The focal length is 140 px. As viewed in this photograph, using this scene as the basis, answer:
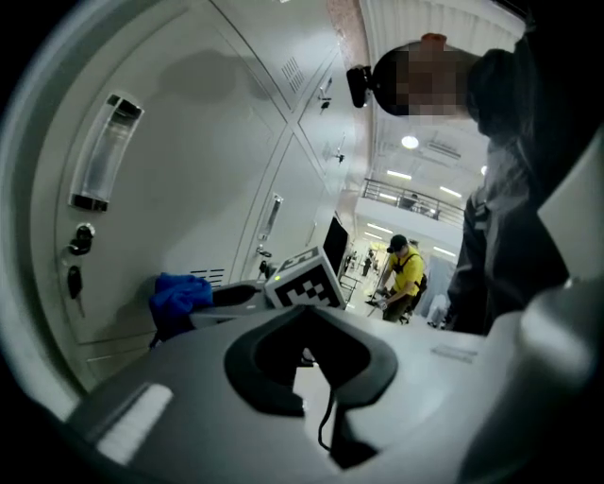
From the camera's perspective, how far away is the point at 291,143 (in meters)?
0.285

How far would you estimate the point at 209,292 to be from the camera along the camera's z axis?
155 millimetres

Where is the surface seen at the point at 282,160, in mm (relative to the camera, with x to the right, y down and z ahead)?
(-46, -177, 284)

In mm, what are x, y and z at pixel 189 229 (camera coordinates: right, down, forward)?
(-154, -16, 161)

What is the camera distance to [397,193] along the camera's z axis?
3.889 m

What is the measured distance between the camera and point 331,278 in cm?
13.6

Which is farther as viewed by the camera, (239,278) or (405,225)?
(405,225)

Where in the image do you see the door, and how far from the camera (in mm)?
(190, 190), 146 mm

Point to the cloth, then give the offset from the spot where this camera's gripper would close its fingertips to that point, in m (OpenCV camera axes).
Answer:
(180, 298), offset (-0.145, 0.010, 0.014)

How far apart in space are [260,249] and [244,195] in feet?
0.431

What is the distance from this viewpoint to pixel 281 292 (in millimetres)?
126

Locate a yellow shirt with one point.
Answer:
(408, 275)

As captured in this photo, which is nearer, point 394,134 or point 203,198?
point 203,198

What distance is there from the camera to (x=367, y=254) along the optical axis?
4.085 meters

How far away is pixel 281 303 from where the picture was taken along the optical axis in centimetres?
12.5

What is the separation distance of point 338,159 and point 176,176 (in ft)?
2.102

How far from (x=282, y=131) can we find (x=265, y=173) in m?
0.098

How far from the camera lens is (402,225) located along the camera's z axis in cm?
373.2

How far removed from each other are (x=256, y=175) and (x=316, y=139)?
0.263 m
